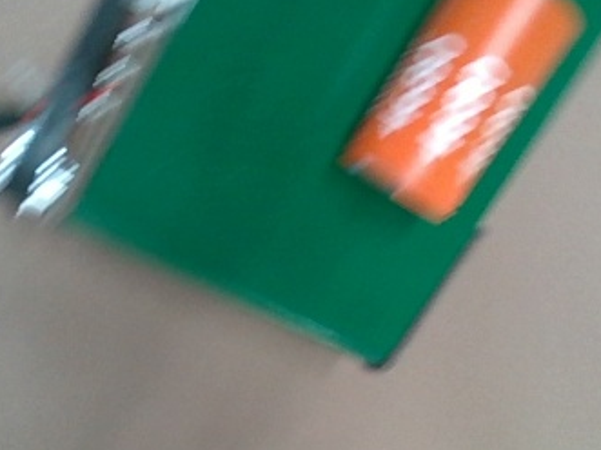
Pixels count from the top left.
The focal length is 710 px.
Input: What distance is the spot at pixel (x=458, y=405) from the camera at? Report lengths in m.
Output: The z-distance from the camera to the spot at pixel (x=458, y=405) is 0.421 metres.
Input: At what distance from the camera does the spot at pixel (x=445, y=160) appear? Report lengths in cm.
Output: The z-distance from the camera to the spot at pixel (x=445, y=160) is 26.4 centimetres.
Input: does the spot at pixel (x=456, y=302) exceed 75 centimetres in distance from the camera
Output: no
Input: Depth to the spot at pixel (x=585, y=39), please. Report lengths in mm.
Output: Looking through the camera, the spot at pixel (x=585, y=39) is about 283 millimetres away.
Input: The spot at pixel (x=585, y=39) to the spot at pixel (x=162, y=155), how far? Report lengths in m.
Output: The distance separating the spot at pixel (x=585, y=39) and the spot at pixel (x=162, y=155) is roughly 0.171 metres.
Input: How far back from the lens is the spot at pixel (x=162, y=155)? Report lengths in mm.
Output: The range from the camera to the spot at pixel (x=162, y=155) is 254 millimetres.
